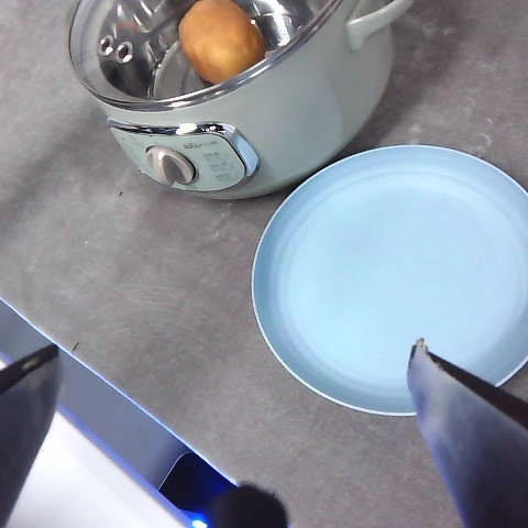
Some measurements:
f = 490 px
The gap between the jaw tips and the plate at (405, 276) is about 25.3 cm.
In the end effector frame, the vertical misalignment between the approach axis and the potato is 9.5 cm up.
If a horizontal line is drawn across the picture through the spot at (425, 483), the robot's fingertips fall above it.
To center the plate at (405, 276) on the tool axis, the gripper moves 12.1 cm right and 6.6 cm down.
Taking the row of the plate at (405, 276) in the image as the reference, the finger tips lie below it.
